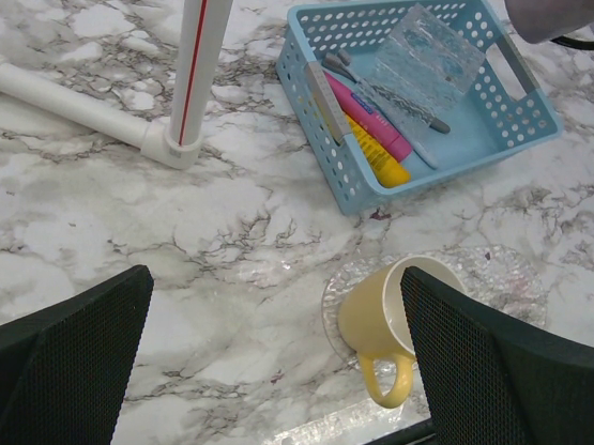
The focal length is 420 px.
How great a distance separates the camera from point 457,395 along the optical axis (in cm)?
10.2

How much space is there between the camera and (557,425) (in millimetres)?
63

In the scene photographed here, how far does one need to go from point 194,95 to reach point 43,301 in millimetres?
199

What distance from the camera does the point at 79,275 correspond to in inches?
13.31

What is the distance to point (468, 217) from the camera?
50.7 centimetres

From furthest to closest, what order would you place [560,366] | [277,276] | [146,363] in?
1. [277,276]
2. [146,363]
3. [560,366]

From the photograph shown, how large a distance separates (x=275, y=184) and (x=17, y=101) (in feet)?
0.803

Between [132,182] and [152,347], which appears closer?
[152,347]

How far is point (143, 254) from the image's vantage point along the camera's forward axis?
0.362m

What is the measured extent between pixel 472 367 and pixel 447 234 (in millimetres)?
417

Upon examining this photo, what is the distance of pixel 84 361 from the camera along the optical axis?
104 millimetres

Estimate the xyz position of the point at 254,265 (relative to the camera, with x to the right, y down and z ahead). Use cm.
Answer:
(-4.0, 4.1, 39.3)

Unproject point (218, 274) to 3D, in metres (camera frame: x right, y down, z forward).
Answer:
(-0.071, 0.047, 0.379)

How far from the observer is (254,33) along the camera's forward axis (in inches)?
19.17

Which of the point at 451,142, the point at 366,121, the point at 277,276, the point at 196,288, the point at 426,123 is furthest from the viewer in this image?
the point at 451,142

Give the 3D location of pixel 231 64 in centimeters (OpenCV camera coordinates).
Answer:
(-7.2, -17.4, 46.1)

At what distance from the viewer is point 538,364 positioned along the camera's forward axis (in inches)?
2.68

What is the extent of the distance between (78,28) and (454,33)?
40.3 cm

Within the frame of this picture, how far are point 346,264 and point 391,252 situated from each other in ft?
0.189

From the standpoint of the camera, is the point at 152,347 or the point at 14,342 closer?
the point at 14,342

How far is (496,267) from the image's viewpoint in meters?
0.495

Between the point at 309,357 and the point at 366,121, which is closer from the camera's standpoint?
the point at 309,357

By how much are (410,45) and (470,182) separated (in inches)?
7.25
